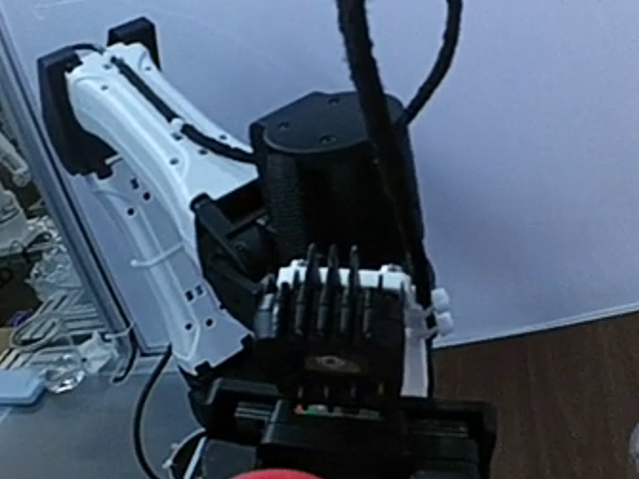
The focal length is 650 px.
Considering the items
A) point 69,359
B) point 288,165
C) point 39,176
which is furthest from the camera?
point 69,359

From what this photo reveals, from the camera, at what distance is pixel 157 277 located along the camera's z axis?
527 millimetres

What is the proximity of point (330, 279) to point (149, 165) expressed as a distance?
0.849 feet

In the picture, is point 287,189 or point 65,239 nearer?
point 287,189

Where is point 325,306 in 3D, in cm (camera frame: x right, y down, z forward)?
(0.1, 1.5, 14.8)

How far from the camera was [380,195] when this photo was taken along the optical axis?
236mm

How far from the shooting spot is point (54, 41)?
2.203ft

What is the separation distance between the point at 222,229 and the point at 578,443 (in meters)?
0.40

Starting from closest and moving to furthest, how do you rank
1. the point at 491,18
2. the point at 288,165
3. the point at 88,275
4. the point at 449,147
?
the point at 288,165 → the point at 491,18 → the point at 449,147 → the point at 88,275

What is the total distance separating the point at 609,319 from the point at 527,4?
34.8 cm

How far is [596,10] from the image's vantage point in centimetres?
57.7

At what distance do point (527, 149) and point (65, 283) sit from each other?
83.1 centimetres

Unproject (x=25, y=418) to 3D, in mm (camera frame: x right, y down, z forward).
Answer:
(-397, 254, 806)

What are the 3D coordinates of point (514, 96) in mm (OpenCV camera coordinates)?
(200, -143, 631)

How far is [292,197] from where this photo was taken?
0.24 meters

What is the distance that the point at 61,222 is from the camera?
30.82 inches

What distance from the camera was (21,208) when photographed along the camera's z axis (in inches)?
53.86

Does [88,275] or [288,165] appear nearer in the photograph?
[288,165]

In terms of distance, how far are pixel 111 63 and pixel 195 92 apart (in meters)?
0.26

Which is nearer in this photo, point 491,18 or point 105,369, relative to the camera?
point 491,18

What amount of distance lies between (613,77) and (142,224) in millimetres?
480

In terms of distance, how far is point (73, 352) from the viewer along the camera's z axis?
3.020 feet

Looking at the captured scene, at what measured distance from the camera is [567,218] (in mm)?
683
